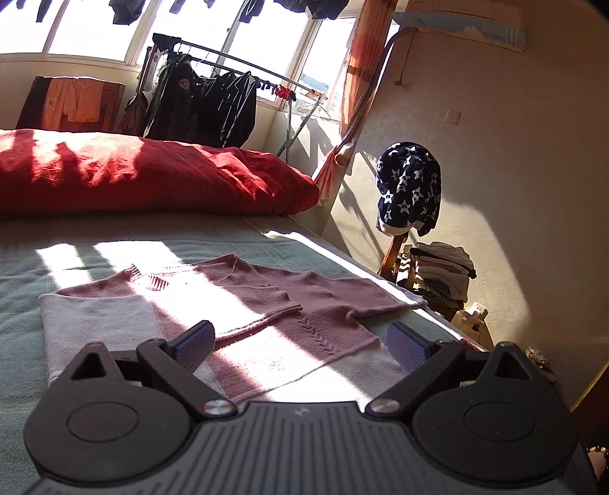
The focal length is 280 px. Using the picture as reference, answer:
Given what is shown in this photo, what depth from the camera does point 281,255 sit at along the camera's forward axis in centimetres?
68.4

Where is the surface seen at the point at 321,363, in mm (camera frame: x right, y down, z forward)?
(26, 141, 355)

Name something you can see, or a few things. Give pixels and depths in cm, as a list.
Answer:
- orange curtain (353, 76): 169.4 cm
- red duvet (152, 175): 59.1 cm
- clothes rack (213, 99): 186.9 cm
- bed (113, 236): 47.6 cm
- star-patterned garment (409, 190): 105.5 cm

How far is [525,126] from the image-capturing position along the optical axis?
108.1cm

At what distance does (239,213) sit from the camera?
823mm

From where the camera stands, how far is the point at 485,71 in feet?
3.88

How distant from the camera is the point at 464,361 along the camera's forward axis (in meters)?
0.08

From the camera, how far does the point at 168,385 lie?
6.6 cm

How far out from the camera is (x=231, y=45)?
2.01 m

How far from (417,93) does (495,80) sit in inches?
21.87

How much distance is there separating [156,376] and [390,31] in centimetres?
242.1

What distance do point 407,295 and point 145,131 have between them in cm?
152.0

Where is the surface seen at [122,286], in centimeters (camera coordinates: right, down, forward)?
(-26.3, 4.4, 35.7)

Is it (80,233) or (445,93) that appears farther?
(445,93)

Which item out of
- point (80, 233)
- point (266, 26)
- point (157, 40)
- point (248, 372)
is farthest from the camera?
point (266, 26)

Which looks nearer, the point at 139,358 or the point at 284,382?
the point at 139,358

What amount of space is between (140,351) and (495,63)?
202.7 cm

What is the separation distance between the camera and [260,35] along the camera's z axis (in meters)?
2.11
